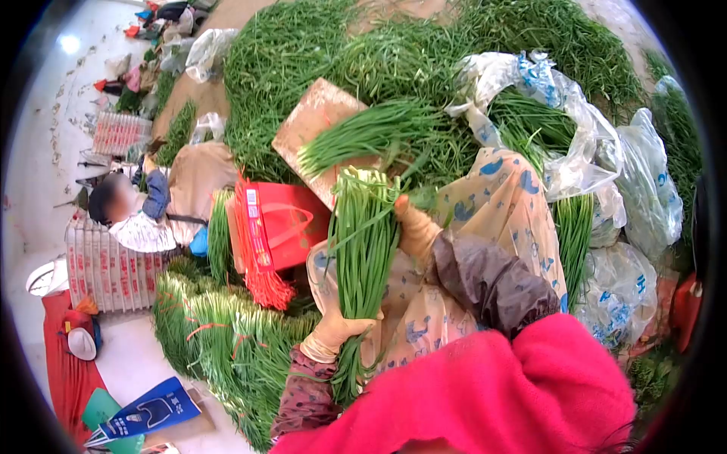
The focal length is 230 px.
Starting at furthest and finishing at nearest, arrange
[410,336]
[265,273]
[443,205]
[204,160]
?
[204,160] > [265,273] > [443,205] > [410,336]

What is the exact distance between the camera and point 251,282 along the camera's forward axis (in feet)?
2.197

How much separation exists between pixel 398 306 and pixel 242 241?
524 mm

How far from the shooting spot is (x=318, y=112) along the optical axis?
71.3cm

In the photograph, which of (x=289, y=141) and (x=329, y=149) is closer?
(x=329, y=149)

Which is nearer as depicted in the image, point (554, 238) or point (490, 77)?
point (554, 238)

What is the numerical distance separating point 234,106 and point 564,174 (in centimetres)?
168.4

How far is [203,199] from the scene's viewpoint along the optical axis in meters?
0.990

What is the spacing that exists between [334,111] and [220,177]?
71.5 cm

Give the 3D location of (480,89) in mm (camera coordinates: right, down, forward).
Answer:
(372, -422, 531)

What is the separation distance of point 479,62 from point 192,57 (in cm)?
220.0

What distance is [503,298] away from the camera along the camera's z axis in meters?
0.256

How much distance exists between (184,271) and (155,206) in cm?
60.8

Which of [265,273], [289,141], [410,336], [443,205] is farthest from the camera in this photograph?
[289,141]

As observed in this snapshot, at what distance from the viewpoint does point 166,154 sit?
5.385 ft

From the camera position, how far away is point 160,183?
2.333 feet

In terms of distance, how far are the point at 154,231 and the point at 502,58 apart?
1.537 meters

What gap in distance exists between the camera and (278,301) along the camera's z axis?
659 millimetres

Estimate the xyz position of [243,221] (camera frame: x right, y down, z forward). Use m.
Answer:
(-0.364, -0.025, 0.685)

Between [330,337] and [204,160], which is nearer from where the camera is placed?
[330,337]

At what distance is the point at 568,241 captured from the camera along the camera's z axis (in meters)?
0.442

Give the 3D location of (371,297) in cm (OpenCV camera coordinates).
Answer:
(2.4, 11.2, 37.1)

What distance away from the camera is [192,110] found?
1708mm
